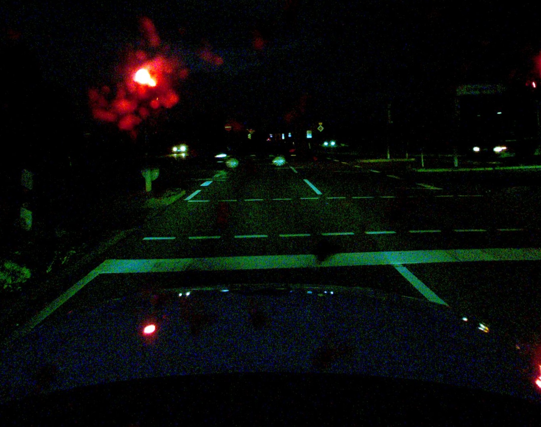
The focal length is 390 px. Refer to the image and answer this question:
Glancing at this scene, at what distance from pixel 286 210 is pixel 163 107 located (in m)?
4.94

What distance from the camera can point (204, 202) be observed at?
31.4 ft

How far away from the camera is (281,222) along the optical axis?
23.9 feet

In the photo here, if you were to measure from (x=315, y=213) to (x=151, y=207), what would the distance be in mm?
3713

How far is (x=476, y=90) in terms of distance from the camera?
17293mm

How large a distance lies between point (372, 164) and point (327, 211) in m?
15.3

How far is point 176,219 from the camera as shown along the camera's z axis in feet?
24.8

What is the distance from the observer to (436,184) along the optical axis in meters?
12.8

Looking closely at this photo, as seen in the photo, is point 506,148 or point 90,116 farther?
point 90,116

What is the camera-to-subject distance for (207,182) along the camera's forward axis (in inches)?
559

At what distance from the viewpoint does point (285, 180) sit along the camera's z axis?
14377 millimetres

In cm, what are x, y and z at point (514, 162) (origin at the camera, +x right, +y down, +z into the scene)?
(1260, -262, 2051)

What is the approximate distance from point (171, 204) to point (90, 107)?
1154 inches

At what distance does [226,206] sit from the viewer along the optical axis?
9.04 meters

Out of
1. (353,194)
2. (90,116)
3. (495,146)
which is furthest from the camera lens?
(90,116)

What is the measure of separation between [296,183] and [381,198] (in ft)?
12.6

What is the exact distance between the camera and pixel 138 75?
9.88 m

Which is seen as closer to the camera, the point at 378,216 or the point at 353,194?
the point at 378,216

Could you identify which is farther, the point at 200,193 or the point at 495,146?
the point at 495,146

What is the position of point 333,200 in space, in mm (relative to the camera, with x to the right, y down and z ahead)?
(1512, -319, 9575)

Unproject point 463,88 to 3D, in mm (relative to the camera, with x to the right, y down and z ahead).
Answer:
(8707, -5550, 17212)

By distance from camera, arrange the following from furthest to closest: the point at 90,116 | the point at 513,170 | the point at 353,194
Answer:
the point at 90,116 → the point at 513,170 → the point at 353,194

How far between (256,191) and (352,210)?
395 cm
